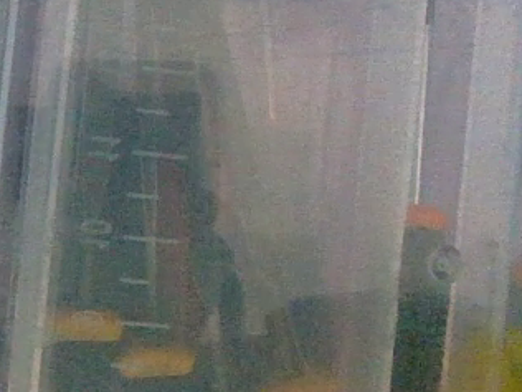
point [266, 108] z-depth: 9 cm
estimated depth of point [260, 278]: 9 cm
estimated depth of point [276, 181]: 9 cm
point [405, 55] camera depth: 9 cm
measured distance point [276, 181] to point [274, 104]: 1 cm
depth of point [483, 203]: 10 cm
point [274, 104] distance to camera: 9 cm
